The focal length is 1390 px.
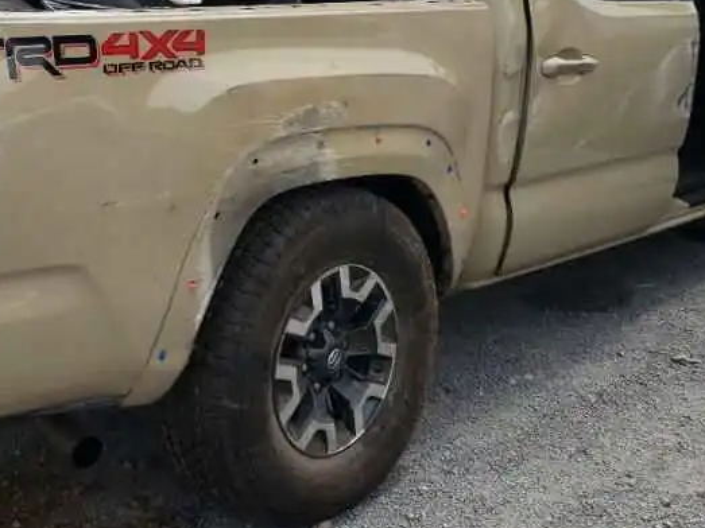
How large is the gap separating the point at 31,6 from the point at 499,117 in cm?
143

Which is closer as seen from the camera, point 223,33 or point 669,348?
point 223,33

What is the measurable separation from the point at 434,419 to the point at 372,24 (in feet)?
4.87

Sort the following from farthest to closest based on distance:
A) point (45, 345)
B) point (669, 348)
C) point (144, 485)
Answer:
point (669, 348) → point (144, 485) → point (45, 345)

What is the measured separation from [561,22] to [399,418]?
1287 mm

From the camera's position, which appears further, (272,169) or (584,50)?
(584,50)

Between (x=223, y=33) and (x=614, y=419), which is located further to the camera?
(x=614, y=419)

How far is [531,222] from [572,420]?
671 millimetres

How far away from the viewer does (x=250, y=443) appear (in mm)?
3407

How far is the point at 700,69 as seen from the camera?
18.0 feet

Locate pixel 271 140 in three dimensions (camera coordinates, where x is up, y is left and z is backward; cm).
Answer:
(29, 19, -325)

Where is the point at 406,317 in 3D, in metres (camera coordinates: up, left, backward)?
(-0.14, -0.14, -3.78)

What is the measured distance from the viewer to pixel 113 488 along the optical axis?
12.9ft

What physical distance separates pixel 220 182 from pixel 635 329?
2.56 meters

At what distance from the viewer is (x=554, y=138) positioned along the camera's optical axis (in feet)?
14.0

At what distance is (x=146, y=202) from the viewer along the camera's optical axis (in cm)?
300

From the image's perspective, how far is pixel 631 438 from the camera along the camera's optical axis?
14.5ft

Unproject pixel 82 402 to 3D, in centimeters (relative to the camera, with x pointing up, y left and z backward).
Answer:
(-31, 60, -309)

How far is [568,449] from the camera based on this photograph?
4320 mm

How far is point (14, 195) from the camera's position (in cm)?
274

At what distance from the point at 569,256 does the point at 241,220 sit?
1.71 metres

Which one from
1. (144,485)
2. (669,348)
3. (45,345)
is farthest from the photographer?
(669,348)

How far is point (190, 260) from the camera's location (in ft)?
10.3
